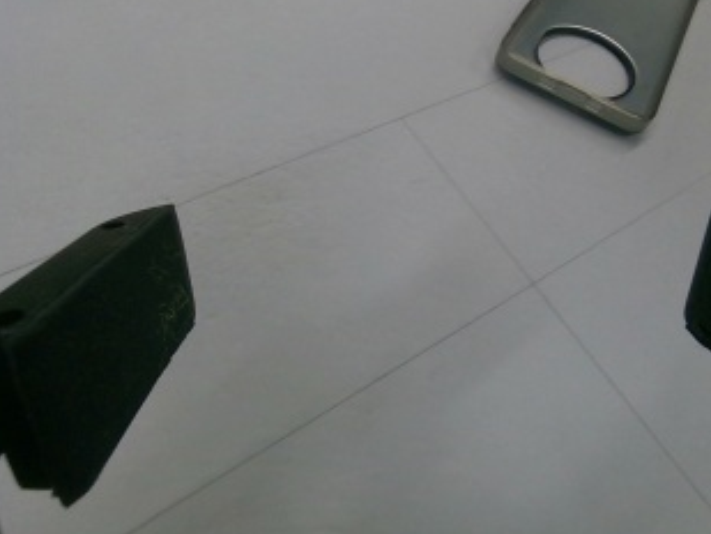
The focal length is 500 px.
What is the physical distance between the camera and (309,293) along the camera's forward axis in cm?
17.8

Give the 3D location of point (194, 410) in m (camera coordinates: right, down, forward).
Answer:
(-0.048, 0.044, 0.157)

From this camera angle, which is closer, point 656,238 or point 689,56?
point 656,238

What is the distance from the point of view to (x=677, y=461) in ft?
0.516

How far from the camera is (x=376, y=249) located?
0.187 m

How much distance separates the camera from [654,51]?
0.820ft

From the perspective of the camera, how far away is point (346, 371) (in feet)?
0.544

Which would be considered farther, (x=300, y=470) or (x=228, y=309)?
(x=228, y=309)

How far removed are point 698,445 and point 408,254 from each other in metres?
0.121

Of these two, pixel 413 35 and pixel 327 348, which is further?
pixel 413 35

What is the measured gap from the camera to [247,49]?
0.230 m

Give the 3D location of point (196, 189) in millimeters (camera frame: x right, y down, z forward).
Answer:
(-59, -29, 194)

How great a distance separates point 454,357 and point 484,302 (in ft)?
0.081

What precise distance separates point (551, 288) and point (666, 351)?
0.048 m

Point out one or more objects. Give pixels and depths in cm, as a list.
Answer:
- phone case [599,49]: 24.9 cm

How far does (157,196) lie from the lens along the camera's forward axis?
192mm

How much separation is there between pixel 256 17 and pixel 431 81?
0.290 feet

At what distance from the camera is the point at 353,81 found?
226 millimetres
